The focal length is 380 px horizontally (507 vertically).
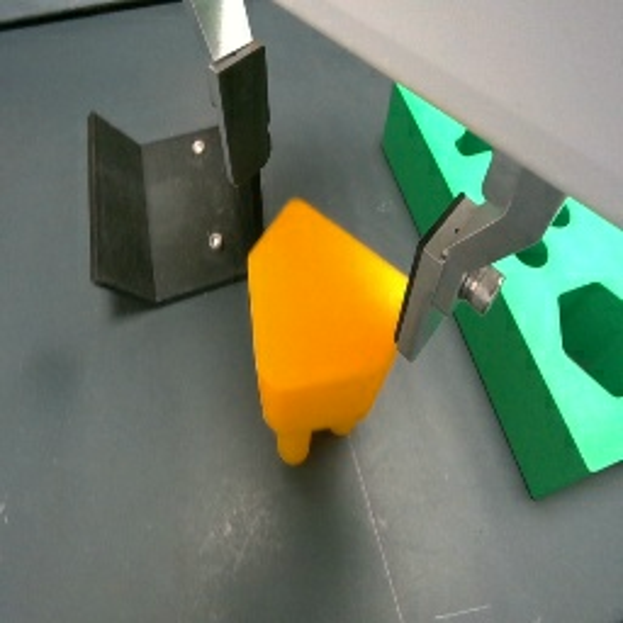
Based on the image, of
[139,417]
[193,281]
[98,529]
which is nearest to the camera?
[98,529]

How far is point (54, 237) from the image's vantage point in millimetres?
279

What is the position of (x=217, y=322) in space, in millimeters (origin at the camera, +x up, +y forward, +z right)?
(-5, 254, -58)

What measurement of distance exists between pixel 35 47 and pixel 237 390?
0.347 metres

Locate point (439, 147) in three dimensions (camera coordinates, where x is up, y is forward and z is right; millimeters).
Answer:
(83, 253, 90)

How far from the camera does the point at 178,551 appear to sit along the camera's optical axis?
0.656 ft

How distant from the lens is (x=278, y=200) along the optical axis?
298mm

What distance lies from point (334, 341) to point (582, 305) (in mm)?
181

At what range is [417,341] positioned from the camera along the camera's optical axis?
0.129 m

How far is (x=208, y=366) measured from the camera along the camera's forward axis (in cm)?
24.2

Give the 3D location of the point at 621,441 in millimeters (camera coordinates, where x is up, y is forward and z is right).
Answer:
(-46, 177, 150)

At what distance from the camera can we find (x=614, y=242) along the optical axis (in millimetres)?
224

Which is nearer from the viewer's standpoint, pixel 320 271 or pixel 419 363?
pixel 320 271

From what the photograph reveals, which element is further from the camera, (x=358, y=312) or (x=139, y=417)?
(x=139, y=417)

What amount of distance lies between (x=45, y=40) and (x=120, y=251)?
258 millimetres

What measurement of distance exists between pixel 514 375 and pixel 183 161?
260 mm

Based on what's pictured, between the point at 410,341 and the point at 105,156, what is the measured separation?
0.800 ft

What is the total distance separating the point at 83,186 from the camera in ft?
0.982

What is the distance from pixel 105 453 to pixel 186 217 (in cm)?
13.2

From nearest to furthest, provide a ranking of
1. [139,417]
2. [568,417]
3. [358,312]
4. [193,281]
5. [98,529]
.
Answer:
1. [358,312]
2. [568,417]
3. [98,529]
4. [139,417]
5. [193,281]

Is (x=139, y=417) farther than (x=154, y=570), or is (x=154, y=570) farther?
(x=139, y=417)

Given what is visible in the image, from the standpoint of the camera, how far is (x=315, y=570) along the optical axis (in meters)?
0.198

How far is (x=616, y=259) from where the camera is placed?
0.220 meters
